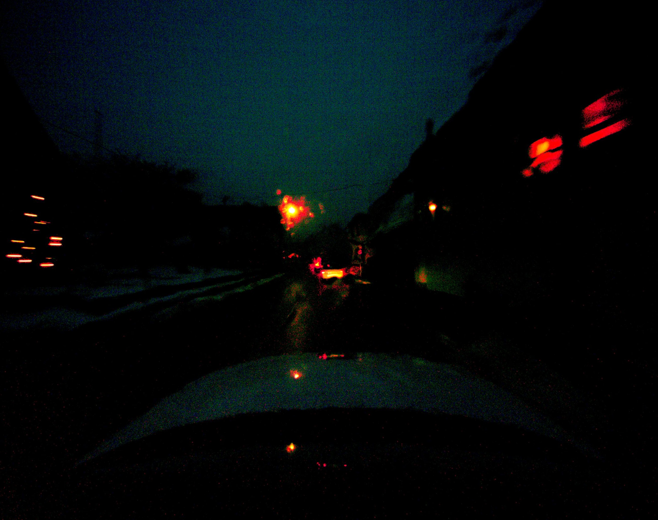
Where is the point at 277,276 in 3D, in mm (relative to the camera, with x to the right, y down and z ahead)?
(-5256, 1672, 22941)

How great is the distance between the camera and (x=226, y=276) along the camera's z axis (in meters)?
15.6

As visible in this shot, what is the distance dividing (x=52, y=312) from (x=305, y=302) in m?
6.94

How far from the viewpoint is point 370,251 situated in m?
23.9

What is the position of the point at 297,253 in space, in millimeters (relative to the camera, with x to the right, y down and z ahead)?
(-10905, -1491, 73961)

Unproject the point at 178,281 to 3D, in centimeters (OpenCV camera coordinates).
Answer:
(-770, 111, 1222)

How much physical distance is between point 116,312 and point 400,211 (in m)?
19.1

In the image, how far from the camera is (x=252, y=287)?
14466mm

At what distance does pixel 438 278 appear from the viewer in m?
12.3

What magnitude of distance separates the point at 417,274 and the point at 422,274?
1.28 ft

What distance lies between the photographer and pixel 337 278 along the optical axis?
17270 millimetres

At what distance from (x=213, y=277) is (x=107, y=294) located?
712 cm

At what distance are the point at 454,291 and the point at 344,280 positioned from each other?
800cm

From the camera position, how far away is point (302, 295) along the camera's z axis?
1078 cm

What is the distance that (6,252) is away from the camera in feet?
36.9

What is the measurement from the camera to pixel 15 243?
9.78 metres

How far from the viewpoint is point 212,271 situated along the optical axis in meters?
21.2
